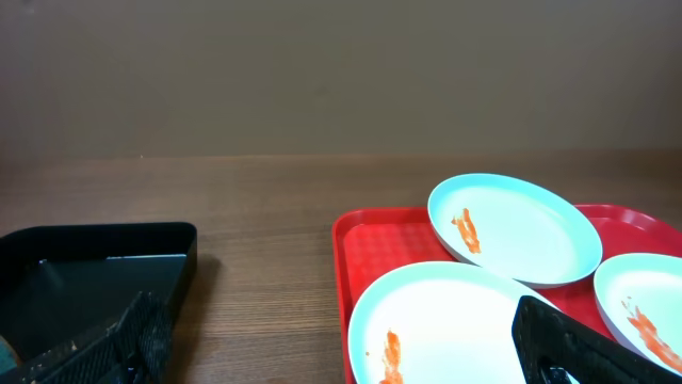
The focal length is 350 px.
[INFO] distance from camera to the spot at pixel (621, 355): 6.2 centimeters
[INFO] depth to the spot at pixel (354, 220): 41.8 centimeters
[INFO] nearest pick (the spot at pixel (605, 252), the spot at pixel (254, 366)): the spot at pixel (254, 366)
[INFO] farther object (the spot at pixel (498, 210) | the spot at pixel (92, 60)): the spot at pixel (92, 60)
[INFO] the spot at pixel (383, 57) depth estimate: 53.7 centimeters
